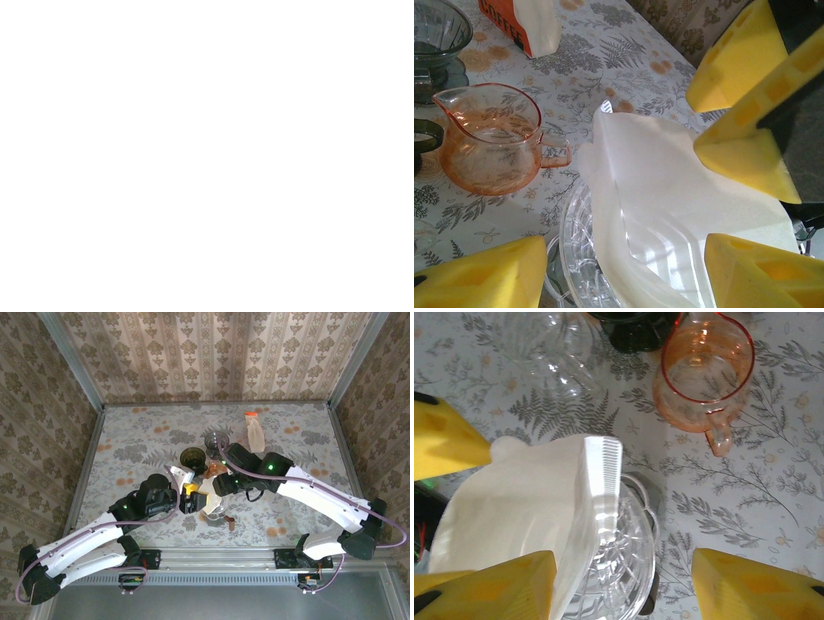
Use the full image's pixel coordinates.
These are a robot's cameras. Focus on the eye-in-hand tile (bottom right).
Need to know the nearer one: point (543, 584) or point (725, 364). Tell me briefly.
Point (543, 584), it seems.
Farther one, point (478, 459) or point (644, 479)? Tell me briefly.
Point (644, 479), I'd say.
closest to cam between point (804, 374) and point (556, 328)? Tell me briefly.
The nearer one is point (804, 374).
